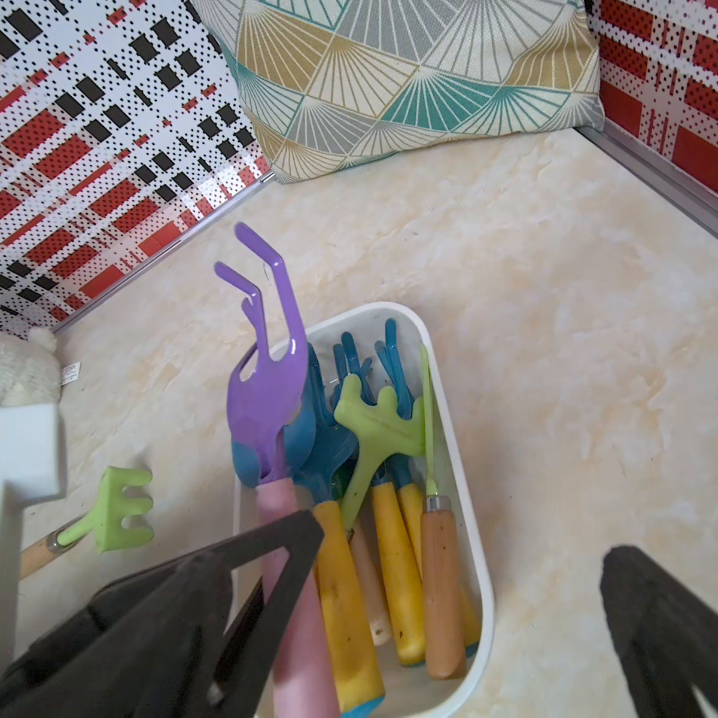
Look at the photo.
- How far away along the pointing direction is the white plastic storage box located at (414, 694) from the gripper fingertips, in inches?
- Approximately 2.1 inches.
- So how far away from us is the wooden handle located at (437, 522) in this picture, in inches?
- About 9.8 inches.
- Should the TCP slide left or right to align with the wooden handle located at (437, 522)?
- Going by the photo, right.
